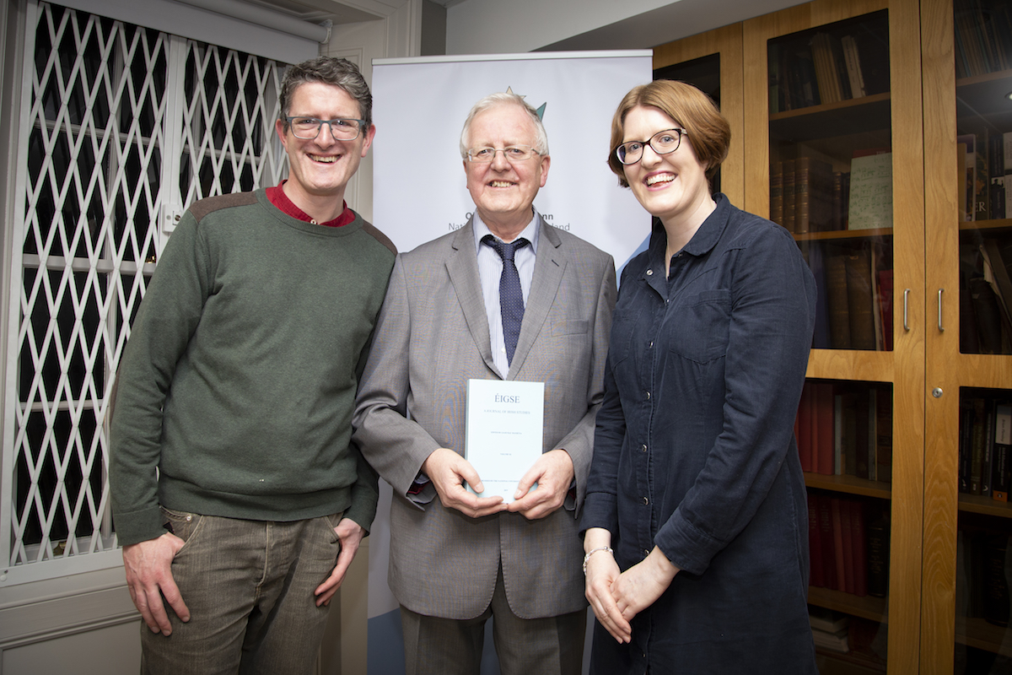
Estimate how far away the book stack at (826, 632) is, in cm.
201.6
